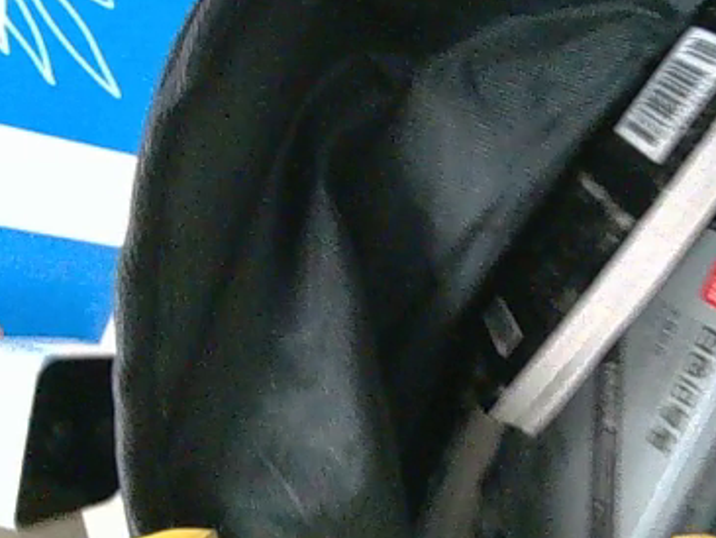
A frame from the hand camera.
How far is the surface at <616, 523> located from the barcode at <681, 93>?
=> About 5.7 in.
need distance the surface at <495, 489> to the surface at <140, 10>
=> Around 16.7 in, point to point.
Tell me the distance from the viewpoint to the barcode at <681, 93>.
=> Its depth is about 8.5 in.
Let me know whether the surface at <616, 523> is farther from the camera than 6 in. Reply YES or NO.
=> YES.
